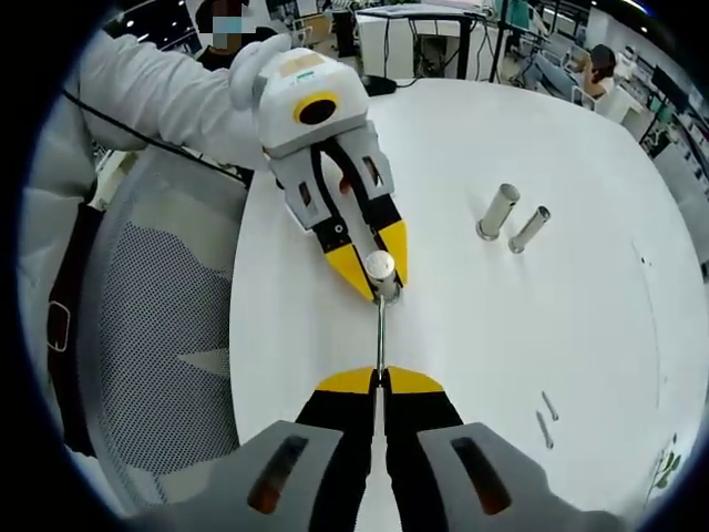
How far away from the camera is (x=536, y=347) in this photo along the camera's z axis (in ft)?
0.548

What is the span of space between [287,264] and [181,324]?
14.3 cm

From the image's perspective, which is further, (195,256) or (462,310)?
(195,256)

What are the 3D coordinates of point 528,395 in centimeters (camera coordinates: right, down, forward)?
(14.4, 11.6, 15.0)

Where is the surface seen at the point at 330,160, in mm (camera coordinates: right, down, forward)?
(-51, -141, 283)

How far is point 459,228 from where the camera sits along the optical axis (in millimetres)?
223

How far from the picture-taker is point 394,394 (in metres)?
0.083

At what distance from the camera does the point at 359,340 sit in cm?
19.1

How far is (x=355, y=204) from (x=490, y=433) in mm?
237

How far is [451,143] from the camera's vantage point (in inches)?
10.91

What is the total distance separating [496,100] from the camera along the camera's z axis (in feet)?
1.086

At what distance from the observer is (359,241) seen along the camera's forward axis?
0.229 metres

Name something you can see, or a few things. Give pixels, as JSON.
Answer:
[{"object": "cotter pin", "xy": [379, 334]}]

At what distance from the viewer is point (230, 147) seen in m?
0.181

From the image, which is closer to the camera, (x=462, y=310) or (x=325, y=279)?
(x=462, y=310)

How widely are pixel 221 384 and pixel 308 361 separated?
132 millimetres

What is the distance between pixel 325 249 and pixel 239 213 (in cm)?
19.1

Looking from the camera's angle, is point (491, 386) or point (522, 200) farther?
point (522, 200)
